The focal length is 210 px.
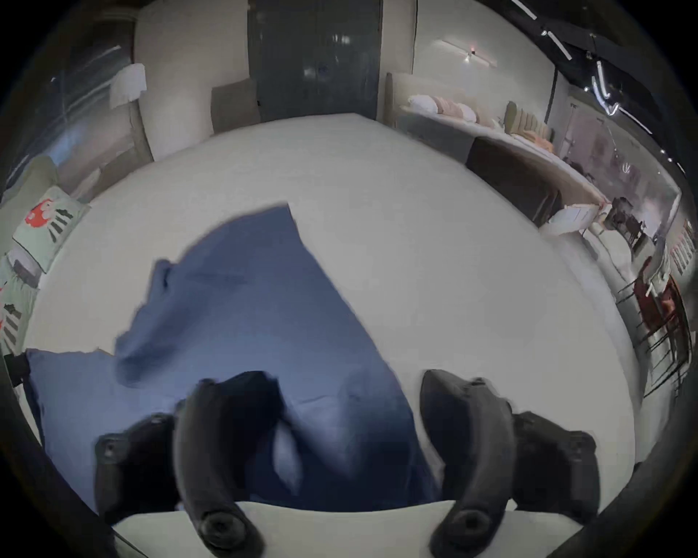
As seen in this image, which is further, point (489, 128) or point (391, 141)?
point (489, 128)

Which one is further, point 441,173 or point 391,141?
point 391,141

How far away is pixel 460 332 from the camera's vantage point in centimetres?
13.7

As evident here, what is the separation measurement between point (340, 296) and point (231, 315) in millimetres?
84

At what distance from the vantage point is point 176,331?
0.123m

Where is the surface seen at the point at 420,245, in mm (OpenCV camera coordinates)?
(70, -34, 195)

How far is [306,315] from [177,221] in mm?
256

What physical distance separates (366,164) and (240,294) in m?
0.303

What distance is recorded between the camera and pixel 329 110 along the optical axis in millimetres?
1894

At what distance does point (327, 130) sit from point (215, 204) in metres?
0.465

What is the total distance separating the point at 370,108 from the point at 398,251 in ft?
9.026

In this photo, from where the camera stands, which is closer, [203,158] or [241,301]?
[241,301]

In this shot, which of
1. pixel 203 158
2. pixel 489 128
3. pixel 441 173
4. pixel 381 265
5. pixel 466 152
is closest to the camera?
pixel 381 265

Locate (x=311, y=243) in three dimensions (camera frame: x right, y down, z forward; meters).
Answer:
(-0.035, -0.034, 0.191)

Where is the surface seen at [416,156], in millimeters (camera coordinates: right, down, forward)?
(145, -266, 380)

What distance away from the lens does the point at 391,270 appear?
17.3cm

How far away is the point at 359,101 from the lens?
1.863 metres

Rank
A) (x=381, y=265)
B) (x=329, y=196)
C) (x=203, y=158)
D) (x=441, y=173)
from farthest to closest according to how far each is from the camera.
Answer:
(x=203, y=158), (x=441, y=173), (x=329, y=196), (x=381, y=265)

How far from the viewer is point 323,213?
0.735 feet

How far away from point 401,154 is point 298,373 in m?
0.443

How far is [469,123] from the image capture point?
147.3 cm

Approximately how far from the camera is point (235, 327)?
130 mm

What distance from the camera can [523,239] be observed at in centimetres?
22.0
